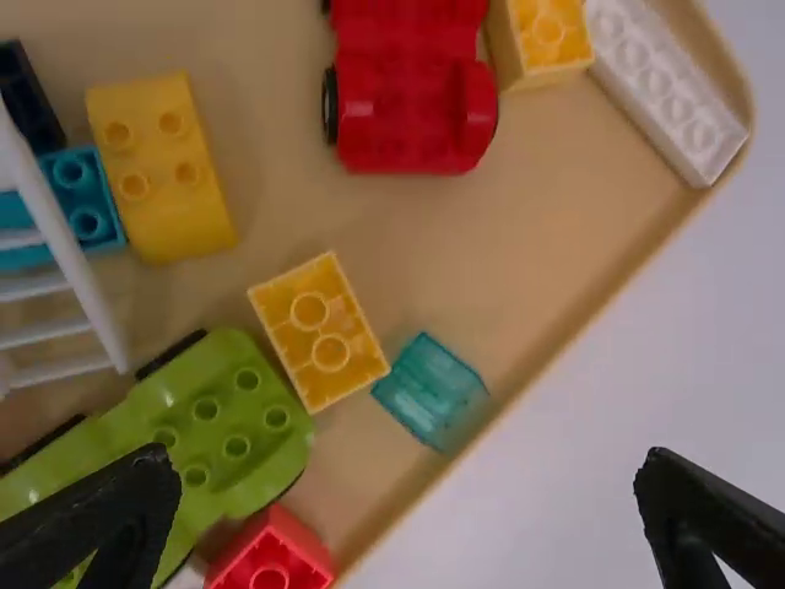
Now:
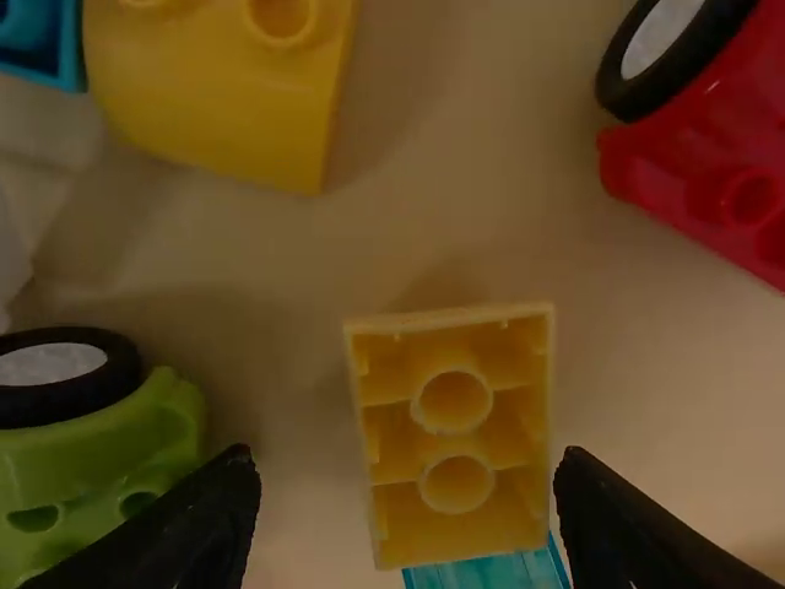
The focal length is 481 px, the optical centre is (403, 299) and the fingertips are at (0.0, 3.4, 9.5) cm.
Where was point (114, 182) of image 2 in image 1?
[150, 285]
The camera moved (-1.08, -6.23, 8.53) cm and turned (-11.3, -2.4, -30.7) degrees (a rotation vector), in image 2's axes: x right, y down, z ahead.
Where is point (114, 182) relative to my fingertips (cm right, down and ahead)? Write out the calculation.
Match in image 1: (150, 285)
Lens distortion: small
Corrected for the turn = (150, 285) rotated by (11.3, 2.4, 30.7) degrees = (231, 66)
Parallax in x = 231 - 114 = 117 px
Pixels from centre = 231 - 403 = -172 px
Depth = (focal length * move right - pixels from centre * move ahead) / parallax = (481 * (-1.08) - (-172) * 8.53) / 117 = (-519.48 - (-1467.16)) / 117 = 947.68 / 117 = 8.1 cm
Right of the camera = (x - centre x) * depth / focal length = (114 - 403) * 8.1 / 481 = -4.9 cm
Down from the camera = (y - centre y) * depth / focal length = (182 - 299) * 8.1 / 481 = -2.0 cm
From the fingertips = (right, down, depth) - fingertips = (-4.9, -2.0, 8.1) - (0.0, 3.4, 9.5) = (-4.9, -5.4, -1.4) cm
Between the fingers? no
